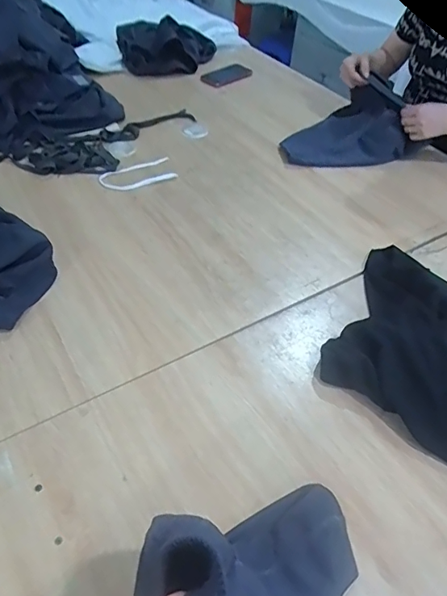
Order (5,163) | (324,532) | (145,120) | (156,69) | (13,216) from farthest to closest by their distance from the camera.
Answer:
1. (156,69)
2. (145,120)
3. (5,163)
4. (13,216)
5. (324,532)

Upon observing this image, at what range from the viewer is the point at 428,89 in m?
1.147

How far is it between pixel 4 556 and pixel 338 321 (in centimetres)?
53.8

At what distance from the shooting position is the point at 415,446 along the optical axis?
0.595 metres

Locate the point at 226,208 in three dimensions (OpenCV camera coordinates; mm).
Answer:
(6, -180, 941)

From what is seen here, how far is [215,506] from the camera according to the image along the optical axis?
1.723 ft

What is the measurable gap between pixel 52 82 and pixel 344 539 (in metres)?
1.083

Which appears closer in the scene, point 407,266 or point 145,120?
point 407,266

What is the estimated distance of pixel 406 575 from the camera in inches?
19.67

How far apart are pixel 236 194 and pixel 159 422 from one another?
1.796 feet

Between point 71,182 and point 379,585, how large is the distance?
33.86 inches

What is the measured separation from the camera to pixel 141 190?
97.0 centimetres

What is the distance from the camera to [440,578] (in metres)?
0.498

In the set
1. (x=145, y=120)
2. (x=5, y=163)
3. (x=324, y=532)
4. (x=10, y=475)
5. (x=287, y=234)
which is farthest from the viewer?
(x=145, y=120)

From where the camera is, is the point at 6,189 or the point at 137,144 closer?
the point at 6,189

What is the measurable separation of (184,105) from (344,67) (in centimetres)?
40.4

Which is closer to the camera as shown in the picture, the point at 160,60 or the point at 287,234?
the point at 287,234

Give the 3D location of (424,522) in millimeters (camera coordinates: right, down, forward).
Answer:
(230, 256, 534)

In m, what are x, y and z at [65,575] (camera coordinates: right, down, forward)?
(-0.162, 0.285, 0.480)

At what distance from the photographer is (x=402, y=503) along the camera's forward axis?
0.547m

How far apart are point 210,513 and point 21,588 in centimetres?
20.1

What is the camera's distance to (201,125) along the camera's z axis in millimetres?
1156

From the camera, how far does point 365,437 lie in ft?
1.987
